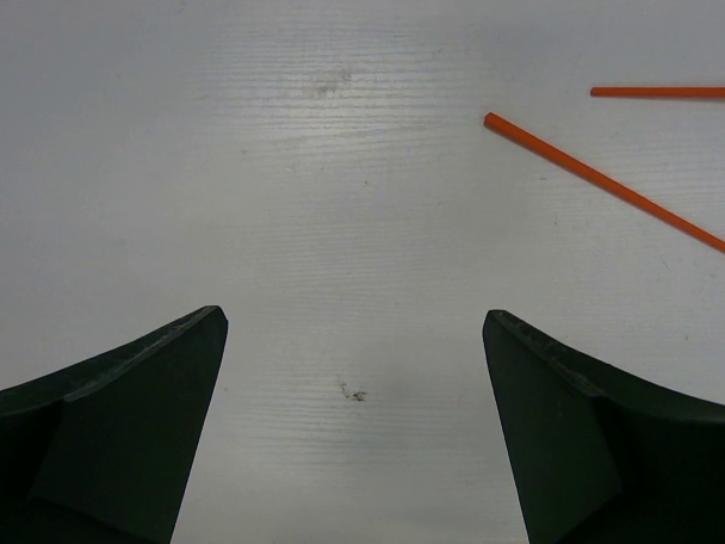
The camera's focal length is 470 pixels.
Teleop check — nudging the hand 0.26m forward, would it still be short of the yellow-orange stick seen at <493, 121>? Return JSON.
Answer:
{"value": false}
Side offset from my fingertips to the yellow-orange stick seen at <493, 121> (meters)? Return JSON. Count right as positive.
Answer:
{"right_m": 0.074}
